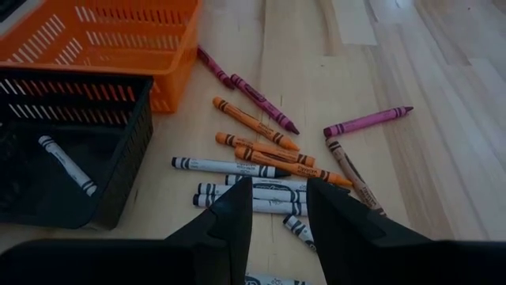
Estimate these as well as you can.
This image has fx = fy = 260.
Question: Fingertips to the grey-white crayon @ (294,225), what's the distance? Reply in plain English.
Answer: Something like 7.4 centimeters.

Question: In your own frame, how far and which ways do you need to move to touch the orange tray @ (130,36)? Reply in plain English.
Answer: 14.7 centimeters left, 6.6 centimeters up and 20.5 centimeters forward in the hand's frame.

